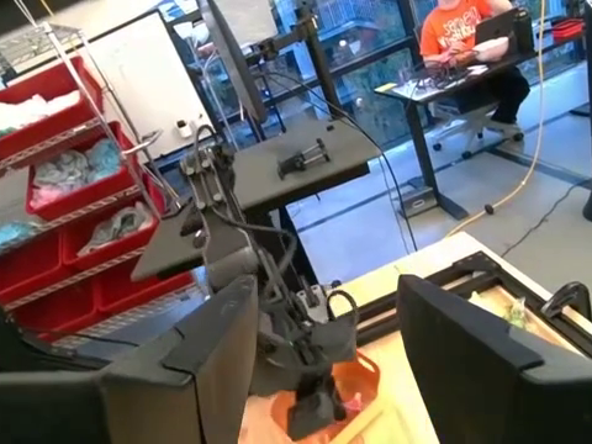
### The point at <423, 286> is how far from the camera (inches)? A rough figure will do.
Maybe 4in.

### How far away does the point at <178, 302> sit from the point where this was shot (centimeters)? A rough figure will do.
228cm.

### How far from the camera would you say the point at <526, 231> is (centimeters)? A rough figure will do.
Close to 211cm.

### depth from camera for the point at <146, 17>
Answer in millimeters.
I'd estimate 2459mm.

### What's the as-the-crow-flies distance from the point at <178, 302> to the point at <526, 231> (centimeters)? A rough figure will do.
Approximately 194cm.

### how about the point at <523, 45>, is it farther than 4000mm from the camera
No

